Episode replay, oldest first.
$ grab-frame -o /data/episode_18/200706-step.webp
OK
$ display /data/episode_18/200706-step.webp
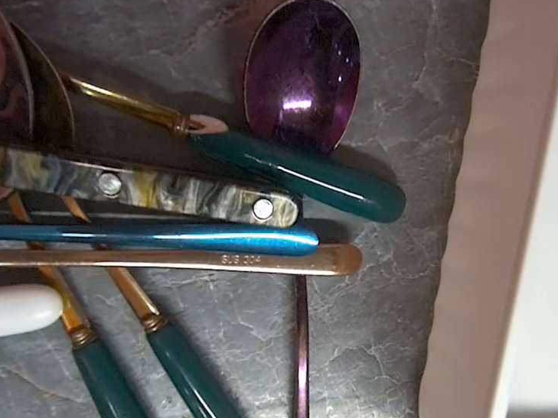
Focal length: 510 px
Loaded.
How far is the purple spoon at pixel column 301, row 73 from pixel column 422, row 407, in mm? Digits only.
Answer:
133
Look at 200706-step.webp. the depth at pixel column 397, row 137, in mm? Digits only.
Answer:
199
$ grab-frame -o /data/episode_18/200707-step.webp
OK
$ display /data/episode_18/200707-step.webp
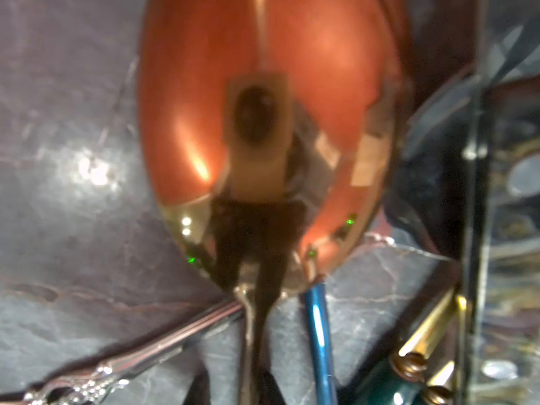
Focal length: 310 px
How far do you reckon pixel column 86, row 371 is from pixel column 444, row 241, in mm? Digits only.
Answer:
96
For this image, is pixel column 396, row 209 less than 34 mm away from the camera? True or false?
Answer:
false
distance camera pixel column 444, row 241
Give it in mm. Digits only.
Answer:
68
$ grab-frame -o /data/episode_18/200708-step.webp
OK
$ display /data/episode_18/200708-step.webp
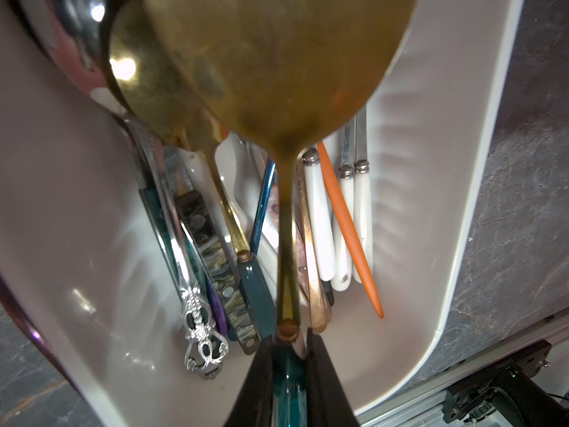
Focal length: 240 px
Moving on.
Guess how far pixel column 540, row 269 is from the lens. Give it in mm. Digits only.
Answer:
289
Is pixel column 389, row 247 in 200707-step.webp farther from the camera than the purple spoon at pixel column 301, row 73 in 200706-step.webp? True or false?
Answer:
false
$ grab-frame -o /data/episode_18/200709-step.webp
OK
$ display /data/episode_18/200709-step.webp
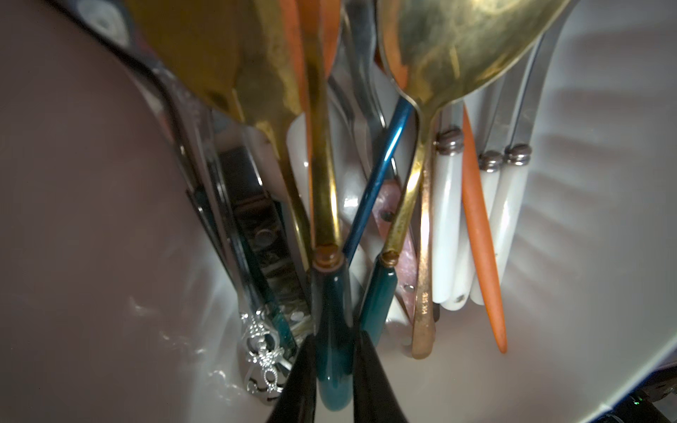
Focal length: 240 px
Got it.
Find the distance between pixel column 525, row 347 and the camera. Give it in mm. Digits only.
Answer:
122
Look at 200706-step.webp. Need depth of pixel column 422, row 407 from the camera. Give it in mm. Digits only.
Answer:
203
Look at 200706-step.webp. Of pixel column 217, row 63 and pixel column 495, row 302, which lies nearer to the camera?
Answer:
pixel column 495, row 302
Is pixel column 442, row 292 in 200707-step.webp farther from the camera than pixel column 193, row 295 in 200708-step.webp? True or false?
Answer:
false
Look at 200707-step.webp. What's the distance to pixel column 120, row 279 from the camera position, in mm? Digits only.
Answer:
69
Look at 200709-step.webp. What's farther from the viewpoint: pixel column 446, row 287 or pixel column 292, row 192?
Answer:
pixel column 446, row 287
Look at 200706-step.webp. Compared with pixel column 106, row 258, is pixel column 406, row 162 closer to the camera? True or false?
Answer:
false
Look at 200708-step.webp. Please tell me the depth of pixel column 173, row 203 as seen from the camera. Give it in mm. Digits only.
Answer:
116
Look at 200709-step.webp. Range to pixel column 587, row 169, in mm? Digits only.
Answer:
86
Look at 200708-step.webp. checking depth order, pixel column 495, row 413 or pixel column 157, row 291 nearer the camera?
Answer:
pixel column 157, row 291
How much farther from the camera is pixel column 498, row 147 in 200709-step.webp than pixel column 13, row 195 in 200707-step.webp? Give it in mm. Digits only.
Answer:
36
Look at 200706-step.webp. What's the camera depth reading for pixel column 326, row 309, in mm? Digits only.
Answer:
200
